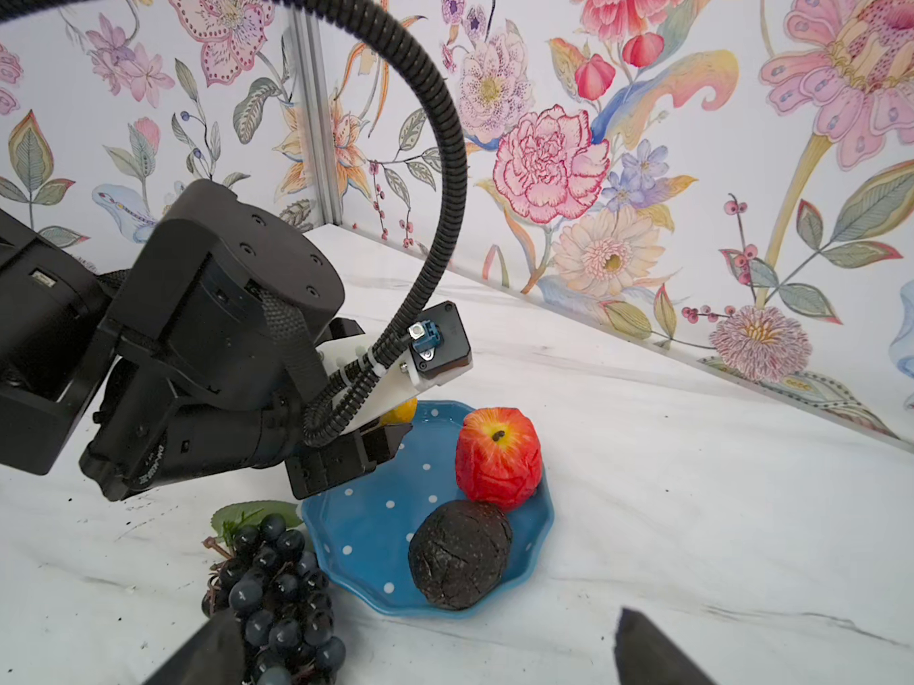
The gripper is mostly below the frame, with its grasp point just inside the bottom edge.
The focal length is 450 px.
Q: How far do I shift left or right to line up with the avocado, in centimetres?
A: right 1.9 cm
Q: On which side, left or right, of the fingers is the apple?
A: right
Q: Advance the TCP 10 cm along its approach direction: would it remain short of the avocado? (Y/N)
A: Y
